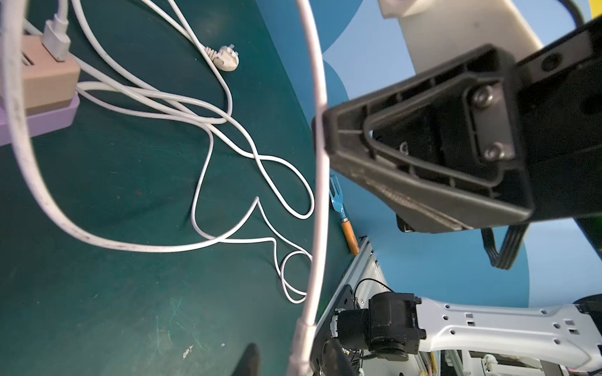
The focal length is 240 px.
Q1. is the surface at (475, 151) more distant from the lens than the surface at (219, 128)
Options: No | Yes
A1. No

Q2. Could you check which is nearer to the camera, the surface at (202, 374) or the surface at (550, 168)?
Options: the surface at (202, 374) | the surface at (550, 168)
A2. the surface at (550, 168)

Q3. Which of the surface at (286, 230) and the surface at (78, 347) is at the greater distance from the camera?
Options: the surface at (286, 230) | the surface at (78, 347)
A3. the surface at (286, 230)

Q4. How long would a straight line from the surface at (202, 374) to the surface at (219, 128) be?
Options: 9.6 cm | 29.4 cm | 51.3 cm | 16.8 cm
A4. 29.4 cm

